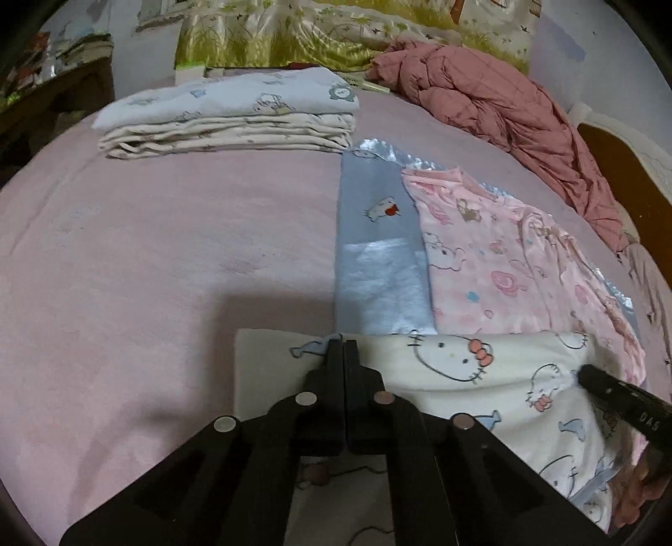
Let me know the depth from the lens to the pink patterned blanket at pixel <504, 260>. 21 cm.
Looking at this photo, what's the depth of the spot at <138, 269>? 13 cm.
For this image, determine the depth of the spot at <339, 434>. 7 cm.
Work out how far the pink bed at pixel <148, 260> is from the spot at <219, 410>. 11 cm.
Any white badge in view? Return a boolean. False
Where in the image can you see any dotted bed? Can't see any dotted bed.
